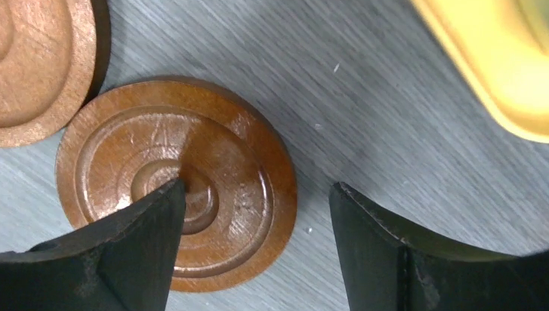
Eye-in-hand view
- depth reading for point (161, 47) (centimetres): 13
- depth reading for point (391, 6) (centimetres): 12
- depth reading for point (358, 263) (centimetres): 11
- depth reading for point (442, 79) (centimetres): 13
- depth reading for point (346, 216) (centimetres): 12
